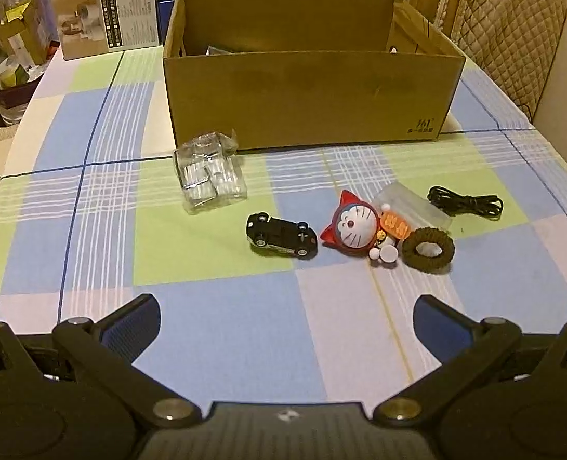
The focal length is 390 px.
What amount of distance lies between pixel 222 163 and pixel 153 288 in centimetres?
15.4

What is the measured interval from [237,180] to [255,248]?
89mm

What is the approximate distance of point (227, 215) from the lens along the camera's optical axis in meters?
0.392

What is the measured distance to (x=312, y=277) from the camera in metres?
0.352

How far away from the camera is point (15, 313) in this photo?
30.0 centimetres

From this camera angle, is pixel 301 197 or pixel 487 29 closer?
pixel 301 197

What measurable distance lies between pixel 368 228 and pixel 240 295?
128mm

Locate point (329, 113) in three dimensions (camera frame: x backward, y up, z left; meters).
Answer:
(-0.423, 0.131, -0.052)

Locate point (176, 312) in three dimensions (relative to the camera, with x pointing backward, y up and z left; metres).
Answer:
(-0.323, -0.072, 0.092)

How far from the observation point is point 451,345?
0.341ft

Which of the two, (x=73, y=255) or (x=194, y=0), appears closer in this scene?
(x=73, y=255)

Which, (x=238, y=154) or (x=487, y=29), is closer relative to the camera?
(x=238, y=154)

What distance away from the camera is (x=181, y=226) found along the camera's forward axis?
1.251 ft

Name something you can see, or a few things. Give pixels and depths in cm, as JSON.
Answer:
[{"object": "open cardboard box", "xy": [309, 104], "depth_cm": 40.7}]

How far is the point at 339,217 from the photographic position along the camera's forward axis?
1.152 ft

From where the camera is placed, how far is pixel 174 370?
290 millimetres

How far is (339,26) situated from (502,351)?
22.81 inches

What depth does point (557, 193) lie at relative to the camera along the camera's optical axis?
1.436 feet
